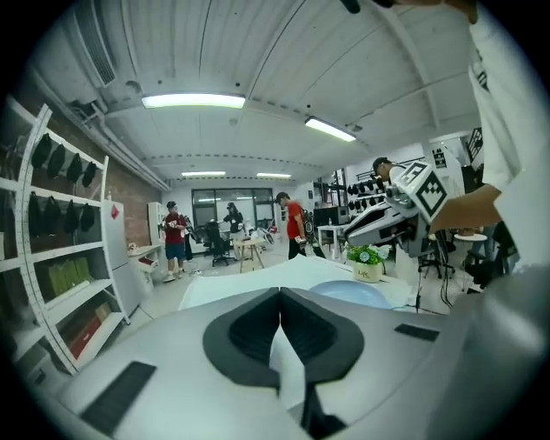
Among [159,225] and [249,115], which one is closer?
[249,115]

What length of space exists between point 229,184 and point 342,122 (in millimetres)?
4458

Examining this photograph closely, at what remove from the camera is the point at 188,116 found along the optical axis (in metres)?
1.692

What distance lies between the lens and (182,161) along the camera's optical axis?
116.12 inches

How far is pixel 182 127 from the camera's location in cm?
191.5

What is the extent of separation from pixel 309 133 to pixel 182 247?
3813 millimetres

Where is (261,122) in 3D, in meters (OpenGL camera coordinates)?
(-0.277, 1.881, -2.205)

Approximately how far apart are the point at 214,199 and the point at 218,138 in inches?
115.89

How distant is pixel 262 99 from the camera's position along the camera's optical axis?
5.391 ft

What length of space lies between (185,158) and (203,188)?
77.49 inches

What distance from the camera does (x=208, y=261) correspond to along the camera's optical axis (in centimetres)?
383.1

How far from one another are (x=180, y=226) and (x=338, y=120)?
3.863m

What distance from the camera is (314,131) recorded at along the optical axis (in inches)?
100.71

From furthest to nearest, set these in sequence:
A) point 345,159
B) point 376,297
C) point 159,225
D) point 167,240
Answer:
point 345,159
point 159,225
point 167,240
point 376,297

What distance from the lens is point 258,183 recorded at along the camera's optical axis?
5546mm

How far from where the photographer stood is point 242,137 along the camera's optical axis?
105.18 inches

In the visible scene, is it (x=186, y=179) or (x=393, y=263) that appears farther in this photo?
(x=186, y=179)

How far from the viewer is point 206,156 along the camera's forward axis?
3.207m

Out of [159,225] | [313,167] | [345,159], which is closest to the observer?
[159,225]

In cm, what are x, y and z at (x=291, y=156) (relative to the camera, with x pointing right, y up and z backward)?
(50.4, 196.3, -386.1)

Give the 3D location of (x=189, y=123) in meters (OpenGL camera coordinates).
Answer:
(-1.572, 1.767, -1.887)

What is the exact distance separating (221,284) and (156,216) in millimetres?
4104
